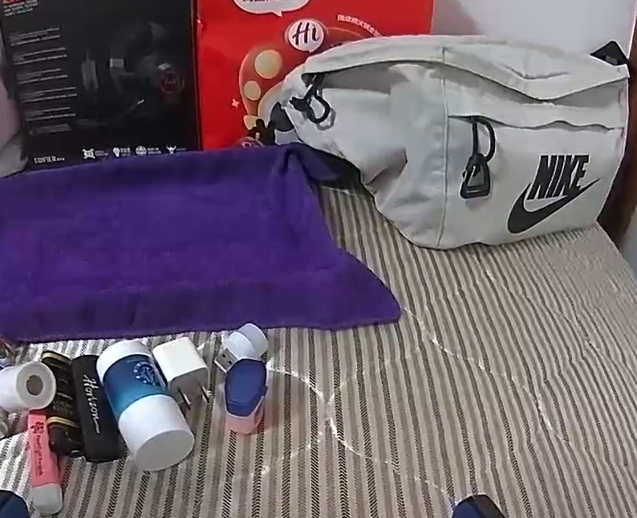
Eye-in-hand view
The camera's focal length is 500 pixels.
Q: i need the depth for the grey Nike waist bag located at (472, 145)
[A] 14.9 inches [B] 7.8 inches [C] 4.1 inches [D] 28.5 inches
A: A
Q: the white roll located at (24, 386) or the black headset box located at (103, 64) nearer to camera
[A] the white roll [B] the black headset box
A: A
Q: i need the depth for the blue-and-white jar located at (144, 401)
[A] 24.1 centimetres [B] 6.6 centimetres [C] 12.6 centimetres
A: A
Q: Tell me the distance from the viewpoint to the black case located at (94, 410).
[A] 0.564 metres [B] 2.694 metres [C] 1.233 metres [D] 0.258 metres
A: D
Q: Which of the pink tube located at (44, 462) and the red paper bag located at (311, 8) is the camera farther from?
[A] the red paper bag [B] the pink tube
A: A
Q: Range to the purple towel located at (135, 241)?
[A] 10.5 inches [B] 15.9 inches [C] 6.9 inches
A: B
